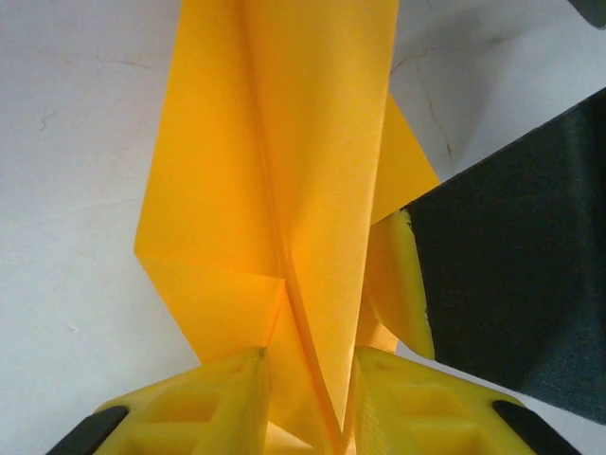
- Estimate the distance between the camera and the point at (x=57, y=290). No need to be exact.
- 100 mm
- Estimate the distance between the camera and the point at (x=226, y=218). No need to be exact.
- 99 mm
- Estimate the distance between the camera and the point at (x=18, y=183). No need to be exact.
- 95 mm
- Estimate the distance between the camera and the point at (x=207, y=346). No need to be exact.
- 102 mm
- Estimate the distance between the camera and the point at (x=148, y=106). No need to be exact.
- 103 mm
